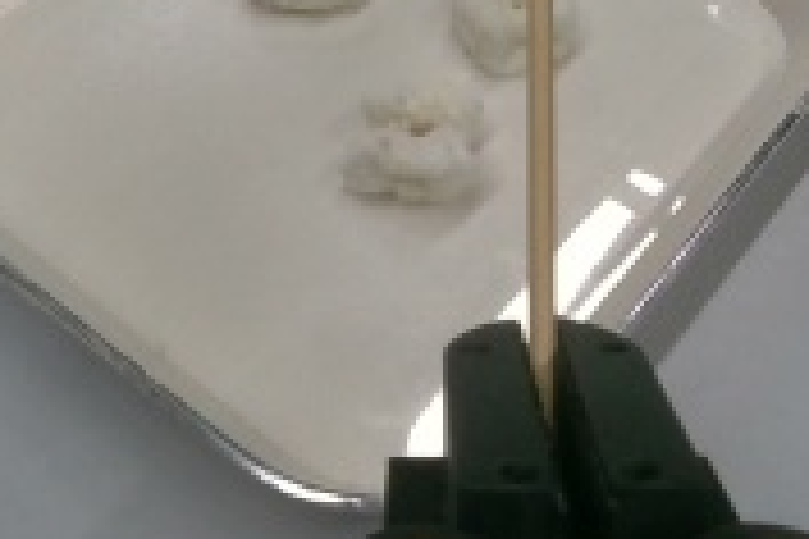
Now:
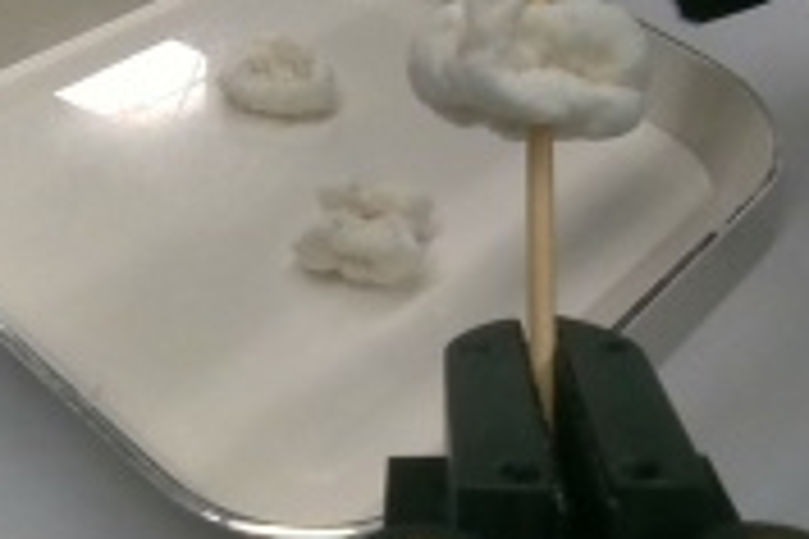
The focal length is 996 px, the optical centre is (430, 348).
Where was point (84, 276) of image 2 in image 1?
[127, 223]
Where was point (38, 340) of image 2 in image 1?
[91, 299]
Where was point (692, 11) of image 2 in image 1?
moved
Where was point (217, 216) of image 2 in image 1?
[255, 139]
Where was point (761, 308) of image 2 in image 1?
out of view
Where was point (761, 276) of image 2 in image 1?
out of view
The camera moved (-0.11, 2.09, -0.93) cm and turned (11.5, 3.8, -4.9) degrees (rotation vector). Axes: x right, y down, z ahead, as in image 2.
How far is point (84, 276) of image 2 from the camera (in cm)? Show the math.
Same point in image 1: (127, 223)
Lens distortion: small
Without the rotation = (127, 223) rotated by (-11.5, -3.8, 4.9) degrees = (59, 394)
Shift in y = 394 - 276 = 118 px
Pixels from centre = 394 - 348 = 46 px
Depth = (focal length * move down - pixels from centre * move ahead) / shift = (996 * 2.09 - 46 * (-0.93)) / 118 = (2081.64 - (-42.78)) / 118 = 2124.42 / 118 = 18.0 cm
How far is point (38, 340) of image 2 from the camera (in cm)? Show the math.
Same point in image 1: (91, 299)
Lens distortion: small
Without the rotation = (91, 299) rotated by (-11.5, -3.8, 4.9) degrees = (9, 468)
Shift in y = 468 - 340 = 128 px
Pixels from centre = 468 - 348 = 120 px
Depth = (focal length * move down - pixels from centre * move ahead) / shift = (996 * 2.09 - 120 * (-0.93)) / 128 = (2081.64 - (-111.6)) / 128 = 2193.24 / 128 = 17.1 cm
